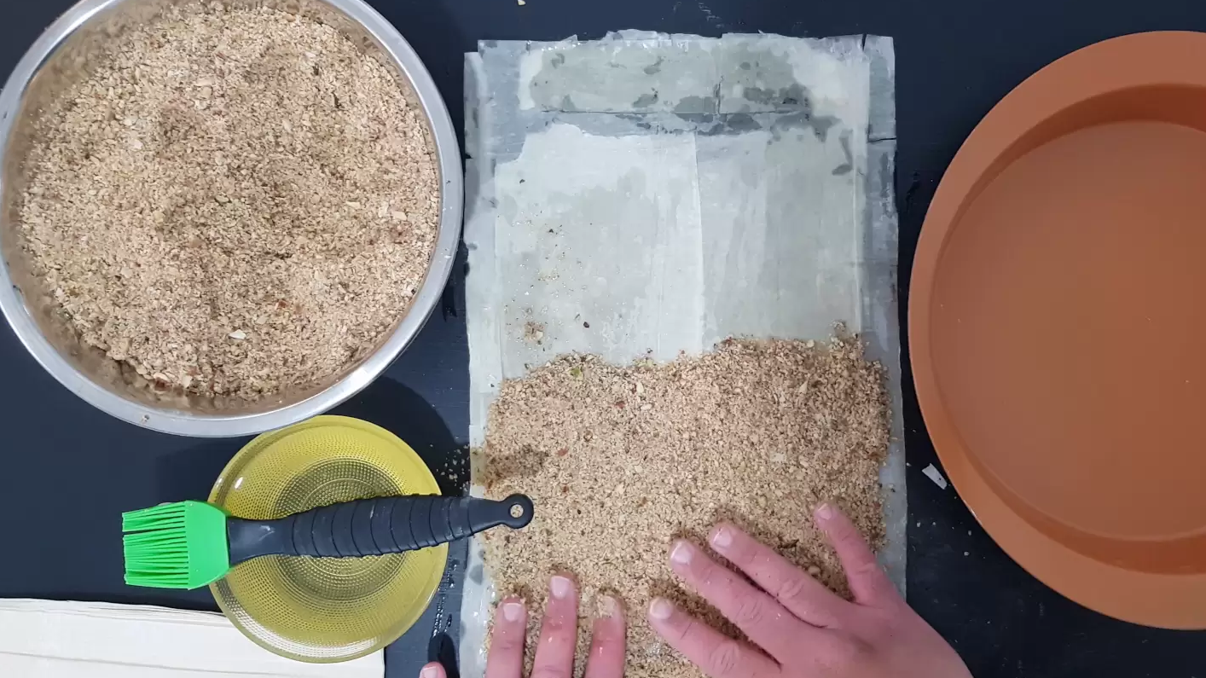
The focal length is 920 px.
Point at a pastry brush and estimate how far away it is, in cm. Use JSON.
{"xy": [299, 535], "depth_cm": 43.9}
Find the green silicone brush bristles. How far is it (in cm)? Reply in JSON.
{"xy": [176, 546], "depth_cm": 44.0}
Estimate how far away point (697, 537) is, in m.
0.490
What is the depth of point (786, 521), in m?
0.488
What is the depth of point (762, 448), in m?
0.486
